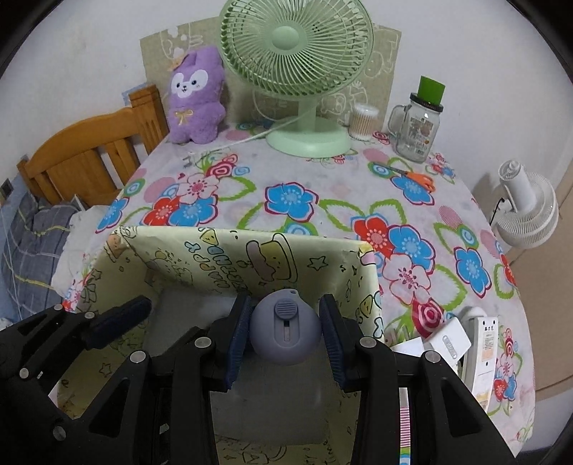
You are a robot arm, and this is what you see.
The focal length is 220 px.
Find the yellow-green cartoon-print box and give the pixel. Answer: (251, 240)
dist pixel (399, 288) to the purple plush toy at (195, 97)? Round it. Spell it out. Answer: forty-seven centimetres
How far into the scene is pixel (249, 428), counting from the camera? Round it. Spell it out. Answer: fourteen centimetres
